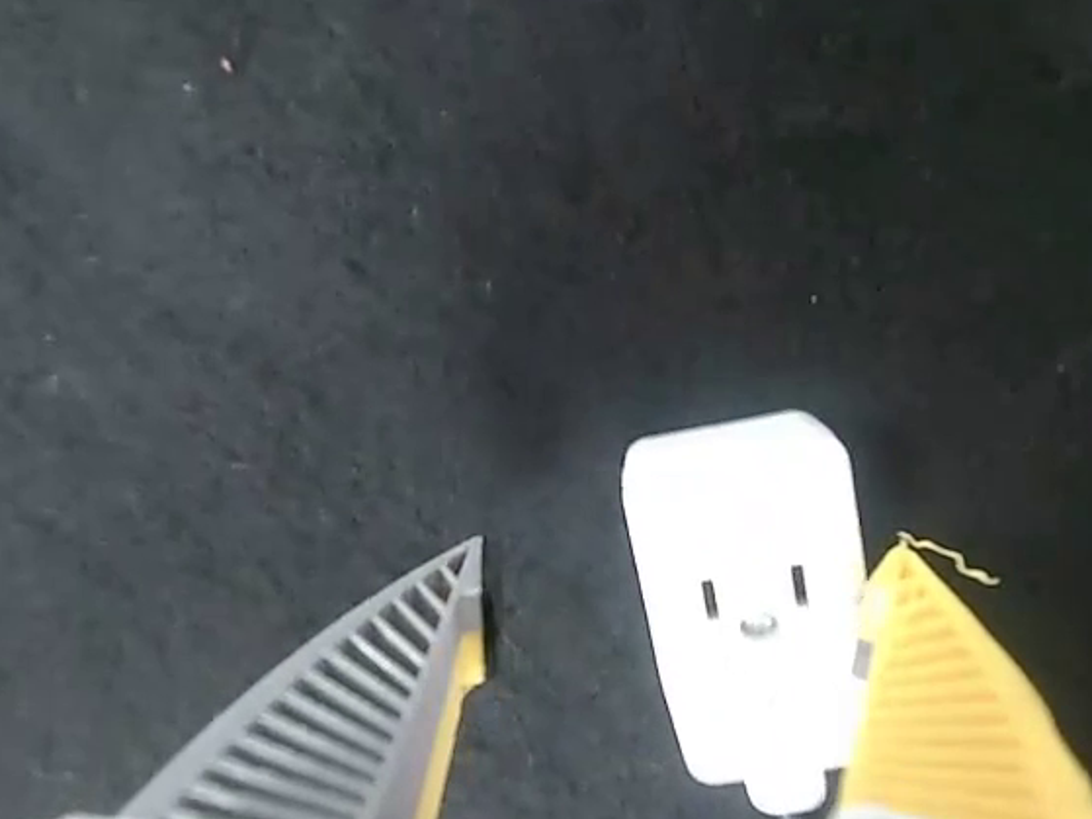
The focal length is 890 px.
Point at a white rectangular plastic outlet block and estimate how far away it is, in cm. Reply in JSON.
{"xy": [741, 509], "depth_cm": 11.3}
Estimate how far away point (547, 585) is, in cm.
14.8
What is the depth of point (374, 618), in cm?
10.7
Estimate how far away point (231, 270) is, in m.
0.143
